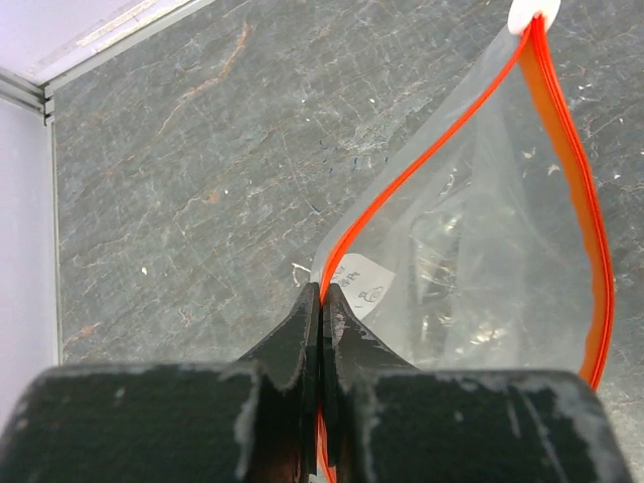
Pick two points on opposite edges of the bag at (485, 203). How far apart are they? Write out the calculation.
Physical size ≈ 22.2 cm
Endpoints: (411, 140), (612, 312)
Apparent size = √((612 - 411)² + (312 - 140)²) = 265 px
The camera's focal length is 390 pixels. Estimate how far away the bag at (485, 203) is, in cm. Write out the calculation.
Distance from the camera = focal length · physical size / apparent size = 390 · 22.2 / 265 = 32.7 cm
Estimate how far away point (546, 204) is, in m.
0.34
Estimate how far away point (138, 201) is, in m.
0.50
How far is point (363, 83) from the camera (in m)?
0.41
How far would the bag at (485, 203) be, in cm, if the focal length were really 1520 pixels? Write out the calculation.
Distance from the camera = focal length · physical size / apparent size = 1520 · 22.2 / 265 = 127.3 cm
